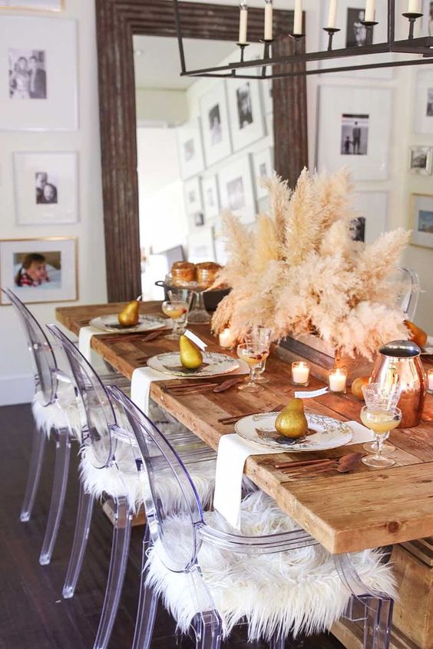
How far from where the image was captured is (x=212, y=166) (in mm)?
4945

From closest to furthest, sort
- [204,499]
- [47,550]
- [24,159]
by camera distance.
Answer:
[204,499], [47,550], [24,159]

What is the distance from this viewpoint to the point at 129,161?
4664mm

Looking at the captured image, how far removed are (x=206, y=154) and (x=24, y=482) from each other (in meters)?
2.33

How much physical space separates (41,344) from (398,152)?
340 cm

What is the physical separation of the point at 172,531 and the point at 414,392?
732 millimetres

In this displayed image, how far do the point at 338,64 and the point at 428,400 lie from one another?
3342 millimetres

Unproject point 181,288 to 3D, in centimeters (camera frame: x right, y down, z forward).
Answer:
(-15, -16, 354)

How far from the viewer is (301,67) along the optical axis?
4898mm

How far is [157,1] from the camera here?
4582 millimetres

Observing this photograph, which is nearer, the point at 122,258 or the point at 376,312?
the point at 376,312

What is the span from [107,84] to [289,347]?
7.87ft

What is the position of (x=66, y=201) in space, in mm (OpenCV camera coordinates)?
(-873, -716, 4684)

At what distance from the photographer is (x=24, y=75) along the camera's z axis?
445 centimetres

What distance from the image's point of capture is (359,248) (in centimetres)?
265

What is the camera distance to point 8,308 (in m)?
4.68

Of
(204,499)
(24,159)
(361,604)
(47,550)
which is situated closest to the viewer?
(361,604)

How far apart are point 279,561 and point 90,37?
11.5ft

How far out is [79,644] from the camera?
8.06 ft

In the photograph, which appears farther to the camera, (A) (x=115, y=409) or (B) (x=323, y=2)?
(B) (x=323, y=2)

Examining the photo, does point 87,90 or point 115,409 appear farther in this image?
point 87,90

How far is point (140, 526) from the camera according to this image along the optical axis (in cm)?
323

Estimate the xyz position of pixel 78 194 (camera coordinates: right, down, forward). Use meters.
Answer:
(-0.81, -0.76, 4.71)
